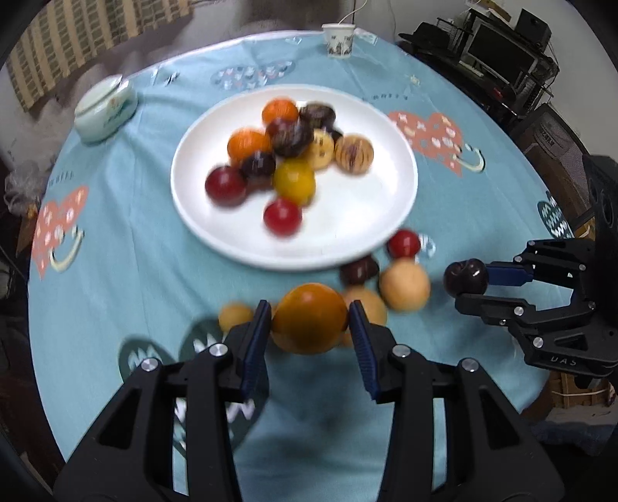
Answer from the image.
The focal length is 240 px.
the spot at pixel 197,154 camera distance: 0.227 m
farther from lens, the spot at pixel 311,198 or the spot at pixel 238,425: The spot at pixel 311,198
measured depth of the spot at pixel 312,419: 0.146 m
